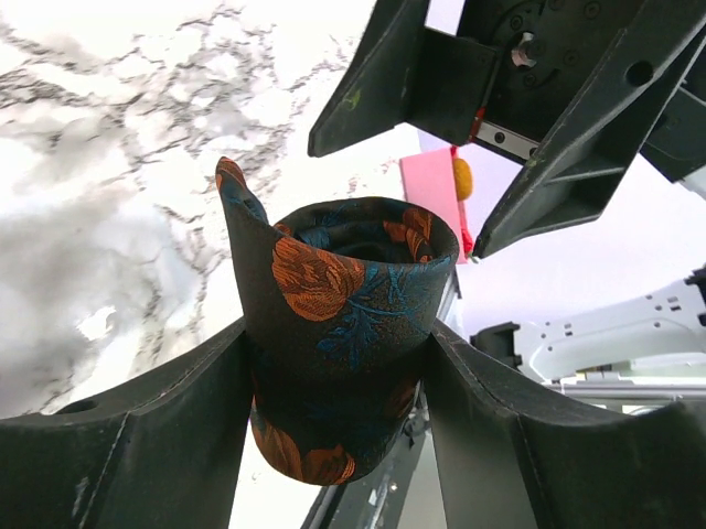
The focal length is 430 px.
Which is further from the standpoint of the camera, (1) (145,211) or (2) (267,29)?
(2) (267,29)

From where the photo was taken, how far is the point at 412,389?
0.127 metres

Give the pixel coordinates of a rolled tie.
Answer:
(337, 292)

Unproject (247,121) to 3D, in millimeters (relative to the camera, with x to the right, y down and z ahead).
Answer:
(-76, -104, 303)

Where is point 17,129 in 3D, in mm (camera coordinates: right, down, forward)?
(-132, -55, 166)

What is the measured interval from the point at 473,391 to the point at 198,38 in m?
0.274

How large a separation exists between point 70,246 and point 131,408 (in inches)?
5.53

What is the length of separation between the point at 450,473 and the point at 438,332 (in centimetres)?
3.7

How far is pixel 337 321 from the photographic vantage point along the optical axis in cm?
10.1

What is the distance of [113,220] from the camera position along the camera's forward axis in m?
0.200

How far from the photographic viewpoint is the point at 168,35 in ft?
0.794

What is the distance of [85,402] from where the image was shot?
0.077 metres

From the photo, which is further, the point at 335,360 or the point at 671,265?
the point at 671,265

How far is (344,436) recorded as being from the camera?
0.120 metres

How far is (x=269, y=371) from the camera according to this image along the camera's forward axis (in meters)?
0.117

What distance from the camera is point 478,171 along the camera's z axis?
0.773 m

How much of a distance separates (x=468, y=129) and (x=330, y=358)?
165mm

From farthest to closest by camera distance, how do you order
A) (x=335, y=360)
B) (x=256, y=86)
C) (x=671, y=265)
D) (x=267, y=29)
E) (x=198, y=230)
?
(x=671, y=265) → (x=267, y=29) → (x=256, y=86) → (x=198, y=230) → (x=335, y=360)
